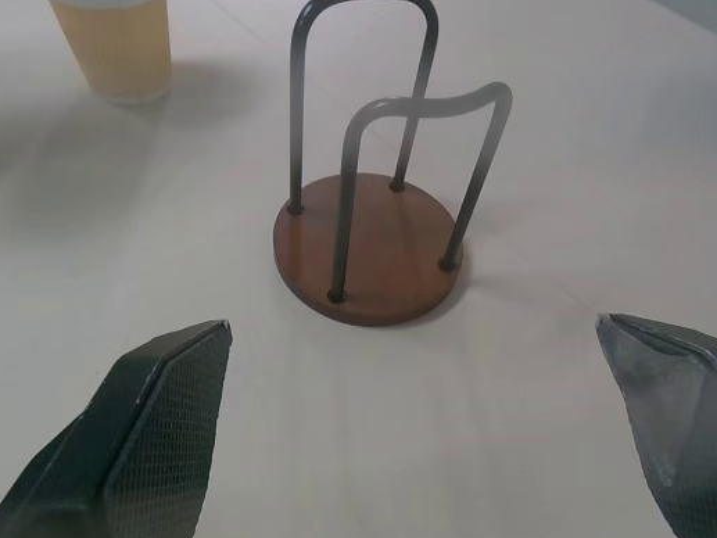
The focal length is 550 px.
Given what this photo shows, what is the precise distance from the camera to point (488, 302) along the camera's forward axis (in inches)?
11.97

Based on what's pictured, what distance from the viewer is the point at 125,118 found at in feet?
1.215

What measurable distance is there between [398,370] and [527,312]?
85mm

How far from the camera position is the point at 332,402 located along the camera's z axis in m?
0.255

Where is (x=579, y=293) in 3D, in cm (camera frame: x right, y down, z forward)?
(12.8, 1.4, 31.5)

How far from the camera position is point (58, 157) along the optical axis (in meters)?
0.342

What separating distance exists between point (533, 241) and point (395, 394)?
140 millimetres

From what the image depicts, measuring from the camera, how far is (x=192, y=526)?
0.079 meters

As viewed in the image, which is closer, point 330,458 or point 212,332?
point 212,332

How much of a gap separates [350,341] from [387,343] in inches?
0.76

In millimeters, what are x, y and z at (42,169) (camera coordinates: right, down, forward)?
(-190, -60, 333)

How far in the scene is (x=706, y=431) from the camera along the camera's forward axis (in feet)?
0.232

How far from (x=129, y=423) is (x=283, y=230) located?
248mm

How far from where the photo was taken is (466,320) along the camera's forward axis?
11.59 inches

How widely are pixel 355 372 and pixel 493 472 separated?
78mm

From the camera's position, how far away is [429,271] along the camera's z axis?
30.2 cm

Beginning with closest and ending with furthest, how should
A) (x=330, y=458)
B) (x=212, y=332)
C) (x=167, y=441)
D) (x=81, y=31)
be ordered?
(x=167, y=441)
(x=212, y=332)
(x=330, y=458)
(x=81, y=31)

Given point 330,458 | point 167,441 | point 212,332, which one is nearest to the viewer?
point 167,441

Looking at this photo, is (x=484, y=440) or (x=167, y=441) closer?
(x=167, y=441)

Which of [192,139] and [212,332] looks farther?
[192,139]

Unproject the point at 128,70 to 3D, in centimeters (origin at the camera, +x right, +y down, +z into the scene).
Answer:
(-14.3, -12.3, 34.4)

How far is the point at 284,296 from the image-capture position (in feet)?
0.955

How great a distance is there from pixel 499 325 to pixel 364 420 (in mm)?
95
